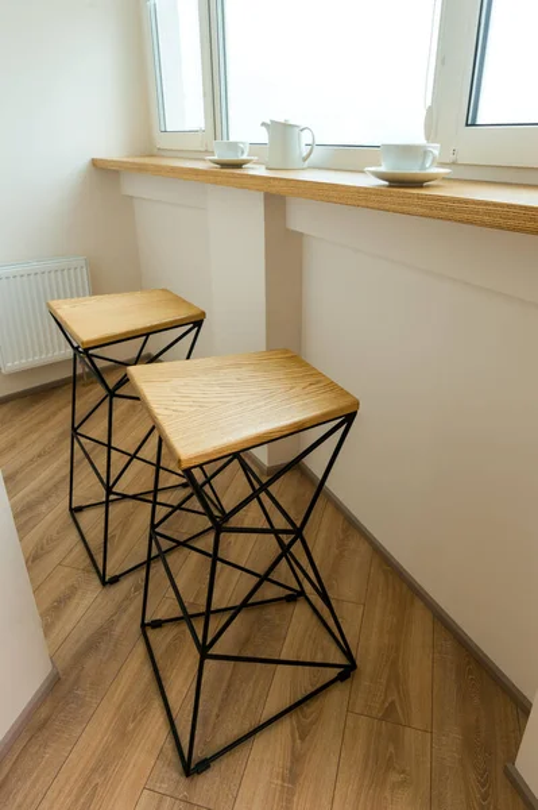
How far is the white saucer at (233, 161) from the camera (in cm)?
171.9
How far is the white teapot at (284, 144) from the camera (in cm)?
153.6
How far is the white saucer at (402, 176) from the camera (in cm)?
104.2
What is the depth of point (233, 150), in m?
1.702
